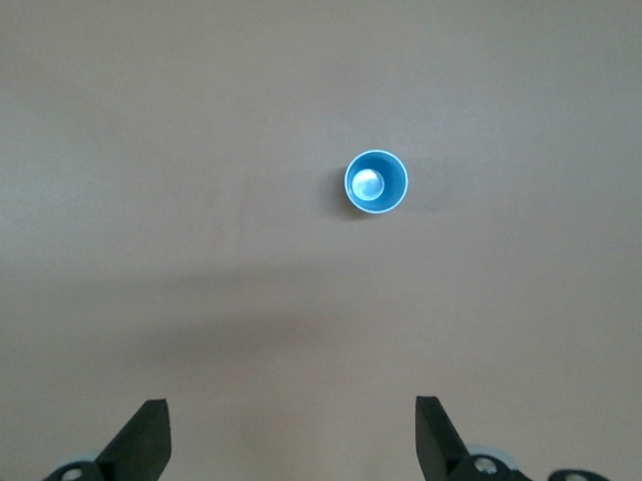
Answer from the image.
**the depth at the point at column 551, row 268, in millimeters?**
about 644 mm

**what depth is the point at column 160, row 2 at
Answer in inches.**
about 24.6 in

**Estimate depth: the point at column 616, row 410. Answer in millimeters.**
about 661 mm

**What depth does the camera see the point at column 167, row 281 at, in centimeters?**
about 66.2 cm

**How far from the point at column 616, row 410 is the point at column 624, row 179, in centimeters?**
about 36.0 cm

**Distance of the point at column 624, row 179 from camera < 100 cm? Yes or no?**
yes

